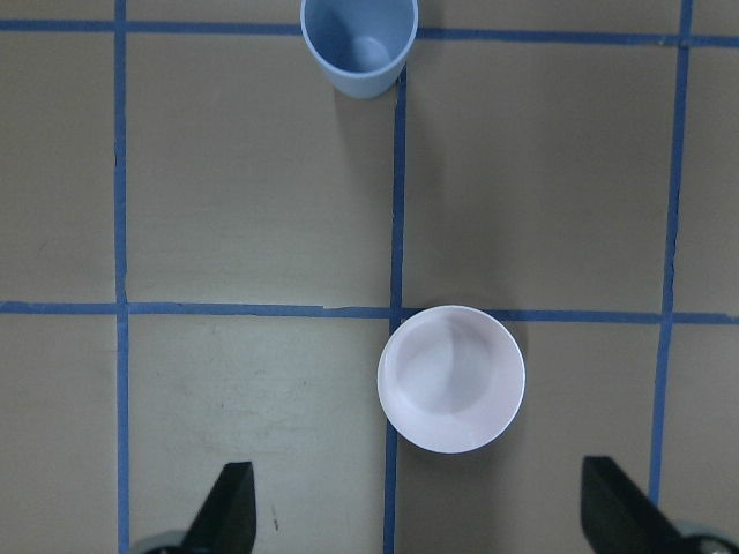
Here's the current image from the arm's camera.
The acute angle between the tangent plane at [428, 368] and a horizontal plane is 1°.
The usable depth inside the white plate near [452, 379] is 42 mm.
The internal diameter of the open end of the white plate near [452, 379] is 109 mm.
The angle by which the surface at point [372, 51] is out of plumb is 87°.
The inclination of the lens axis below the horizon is 86°.
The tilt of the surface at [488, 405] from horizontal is 68°.
